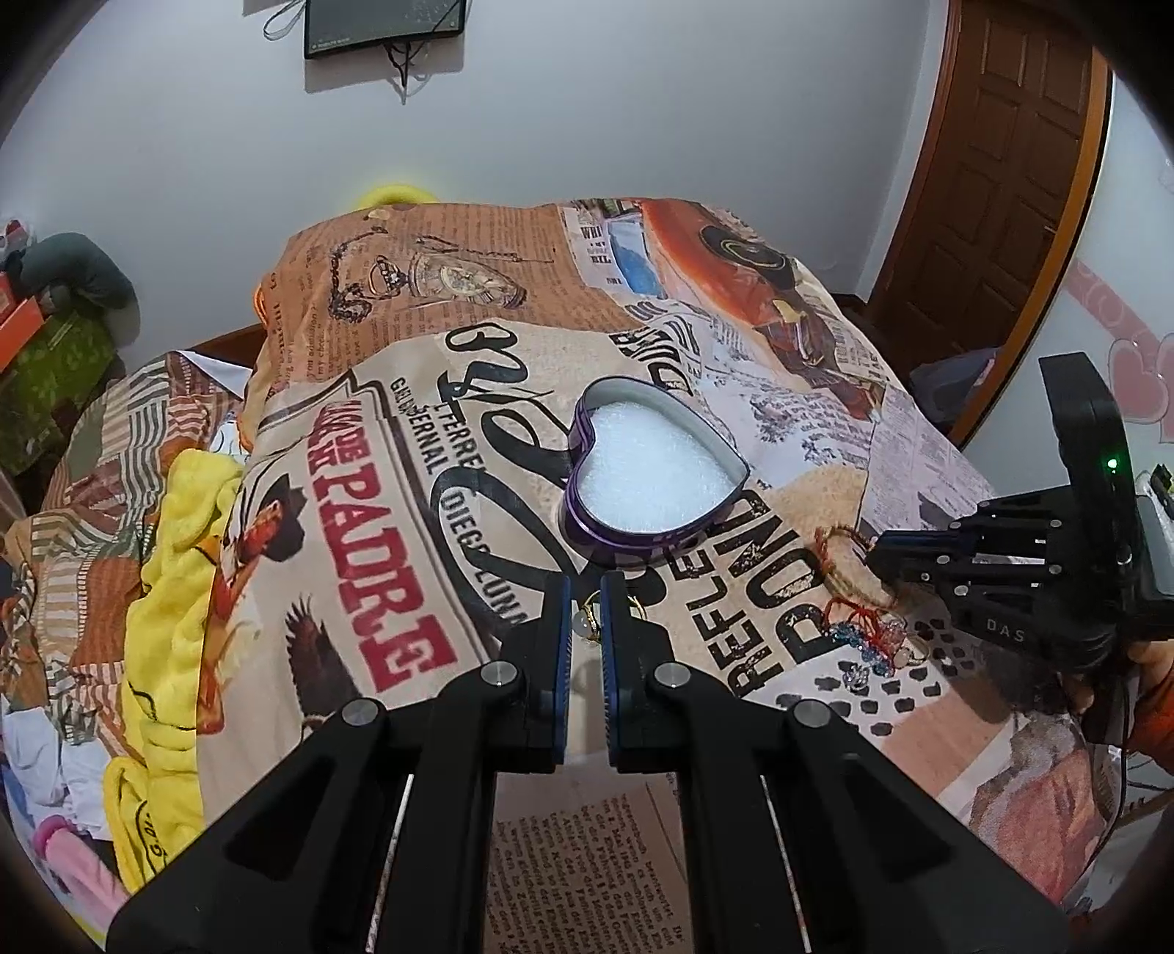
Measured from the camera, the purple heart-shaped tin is 8.3 in away.
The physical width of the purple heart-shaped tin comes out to 3.4 in.
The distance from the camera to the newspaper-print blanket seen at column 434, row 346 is 13.7 in.
